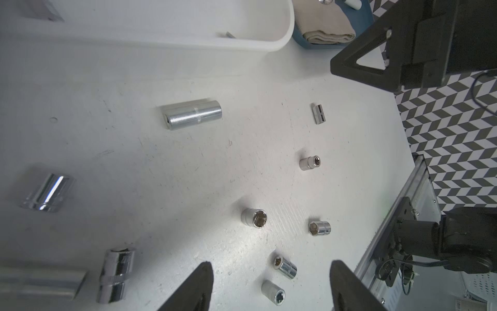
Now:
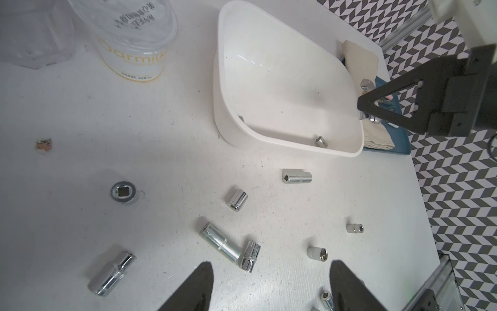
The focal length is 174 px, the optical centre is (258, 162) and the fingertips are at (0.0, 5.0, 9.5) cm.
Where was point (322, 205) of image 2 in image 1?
[257, 146]
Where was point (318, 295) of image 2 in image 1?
[270, 263]
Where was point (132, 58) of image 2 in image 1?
out of view
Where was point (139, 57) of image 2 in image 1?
out of view
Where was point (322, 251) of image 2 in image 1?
[259, 215]
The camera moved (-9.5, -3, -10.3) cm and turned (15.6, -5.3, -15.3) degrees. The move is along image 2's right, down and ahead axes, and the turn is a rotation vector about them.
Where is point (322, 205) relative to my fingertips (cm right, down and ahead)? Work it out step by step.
Match in image 1: (257, 146)
Lens distortion: small
With the camera's turn undone = (257, 146) rotated by (-15.6, 5.3, 15.3) degrees = (271, 196)
Shift in x = 271 - 322 = -51 px
Pixels from centre = 271 - 258 = 13 px
Depth = (focal length * move right - pixels from centre * move ahead) / shift = (174 * (-9.5) - 13 * (-10.3)) / (-51) = (-1653 - (-133.9)) / (-51) = -1519.1 / (-51) = 29.8 cm
Right of the camera ~ 10.9 cm
Down from the camera ~ 6.7 cm
From the fingertips = (right, down, depth) - fingertips = (10.9, 6.7, 29.8) - (0.0, 5.0, 9.5) = (10.9, 1.7, 20.3) cm
Would closing now pinch that exact spot? no
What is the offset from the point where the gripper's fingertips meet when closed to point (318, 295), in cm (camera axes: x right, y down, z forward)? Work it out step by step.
Match in image 1: (270, 263)
Lens distortion: small
With the camera's turn undone = (270, 263) rotated by (-15.6, 5.3, 15.3) degrees = (250, 342)
Shift in x = 250 - 318 = -68 px
Pixels from centre = 250 - 258 = -8 px
Depth = (focal length * move right - pixels from centre * move ahead) / shift = (174 * (-9.5) - (-8) * (-10.3)) / (-68) = (-1653 - 82.4) / (-68) = -1735.4 / (-68) = 25.5 cm
Right of the camera ~ 8.7 cm
Down from the camera ~ 18.1 cm
From the fingertips = (right, down, depth) - fingertips = (8.7, 18.1, 25.5) - (0.0, 5.0, 9.5) = (8.7, 13.1, 16.0) cm
Would closing now pinch that exact spot? no
